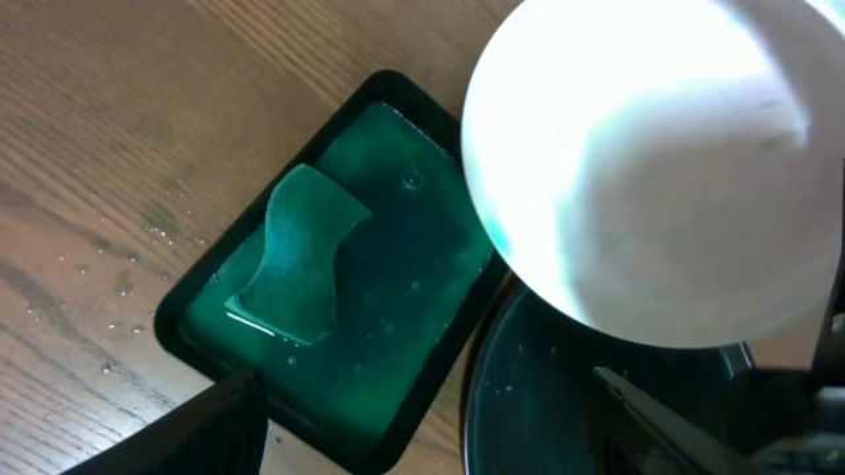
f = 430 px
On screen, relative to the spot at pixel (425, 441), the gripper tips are higher.
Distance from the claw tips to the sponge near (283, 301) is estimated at 0.219 m.
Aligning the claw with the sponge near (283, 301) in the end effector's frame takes 0.096 m left and 0.095 m down.
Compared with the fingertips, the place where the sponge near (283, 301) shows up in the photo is higher.
